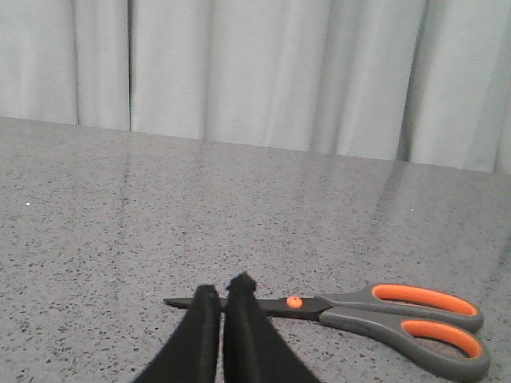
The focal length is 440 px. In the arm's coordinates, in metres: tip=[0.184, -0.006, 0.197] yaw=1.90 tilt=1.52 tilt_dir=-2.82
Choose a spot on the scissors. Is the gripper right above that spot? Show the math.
Scissors: pixel (372, 312)
Going straight down, the gripper lands: below the image
Error right in the image ≈ 0.107 m
Error up in the image ≈ 0.129 m
Image right, in the arm's axes = (cos(yaw), sin(yaw)) = (cos(1.90), sin(1.90)) = (-0.323, 0.946)
Image up, in the arm's axes = (-sin(yaw), cos(yaw)) = (-0.946, -0.323)
Move = error right · image right + error up · image up = 0.107 · (-0.323, 0.946) + 0.129 · (-0.946, -0.323) = (-0.157, 0.060) m
Target = tip + move = (0.184, -0.006) + (-0.157, 0.060) = (0.027, 0.054) m
Distance to move = √((-0.157)² + 0.060²) = 0.168 m
Lined up (within 0.02 m)? 0.168 ≥ 0.02, so no
